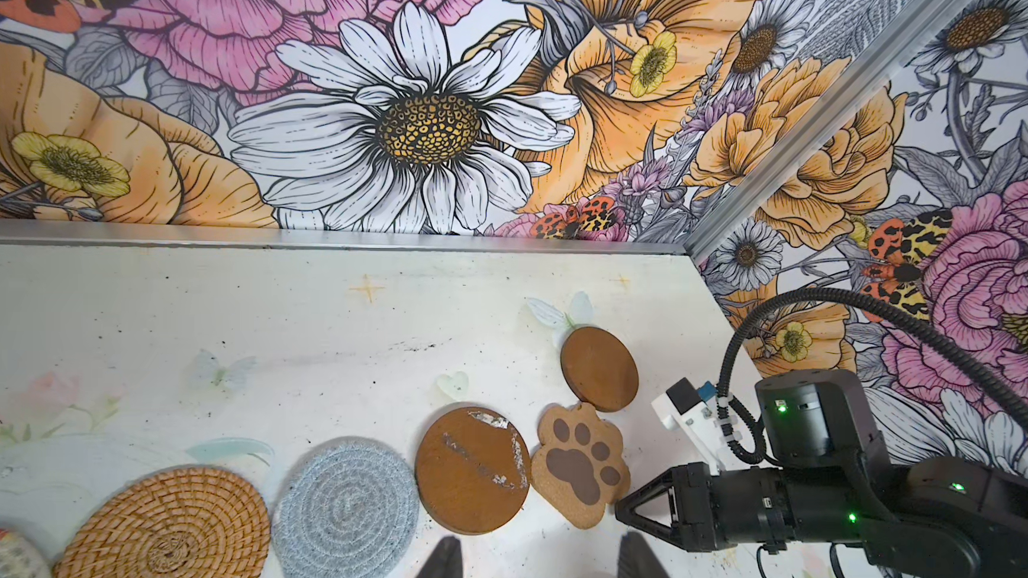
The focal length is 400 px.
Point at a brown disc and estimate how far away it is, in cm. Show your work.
Position in the image: (471, 459)
Edges: (415, 471), (526, 469)
Span in the image = √((526 - 415)² + (471 - 469)²) = 111 px
Actual span ≈ 10.5 cm
Distance from the camera = focal length × actual span / span in the image = 400 × 10.5 / 111 = 37.8 cm
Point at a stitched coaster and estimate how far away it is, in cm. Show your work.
Position in the image: (345, 518)
Edges: (286, 491), (406, 550)
Span in the image = √((406 - 286)² + (550 - 491)²) = 134 px
Actual span ≈ 10.1 cm
Distance from the camera = focal length × actual span / span in the image = 400 × 10.1 / 134 = 30.1 cm
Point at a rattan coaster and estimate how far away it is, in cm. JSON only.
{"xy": [160, 565], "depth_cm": 25.8}
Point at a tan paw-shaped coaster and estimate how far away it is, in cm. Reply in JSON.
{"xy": [582, 479], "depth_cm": 41.9}
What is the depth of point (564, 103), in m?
0.445
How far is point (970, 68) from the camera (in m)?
0.489
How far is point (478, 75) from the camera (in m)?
0.387
